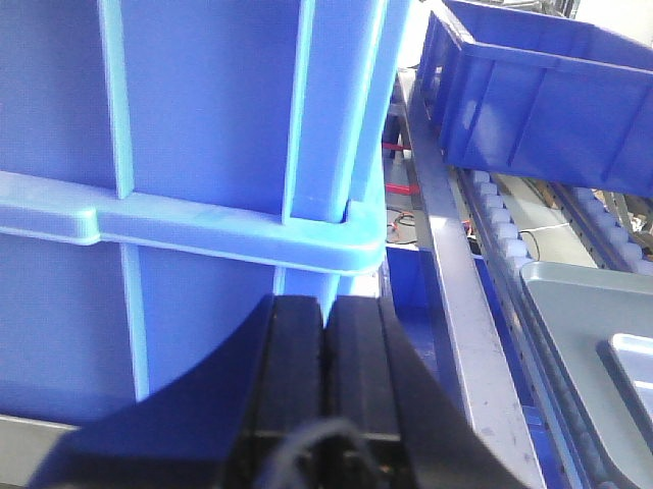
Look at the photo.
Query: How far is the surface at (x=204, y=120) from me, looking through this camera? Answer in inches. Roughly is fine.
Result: About 8 in from the camera.
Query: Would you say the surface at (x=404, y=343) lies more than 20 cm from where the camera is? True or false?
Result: false
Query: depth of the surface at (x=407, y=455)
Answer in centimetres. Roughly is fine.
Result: 6 cm, roughly.
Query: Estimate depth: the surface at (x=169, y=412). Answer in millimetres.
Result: It's roughly 70 mm from the lens.
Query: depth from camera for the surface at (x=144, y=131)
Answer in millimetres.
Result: The depth is 214 mm.
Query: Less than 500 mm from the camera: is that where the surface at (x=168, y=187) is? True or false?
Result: true
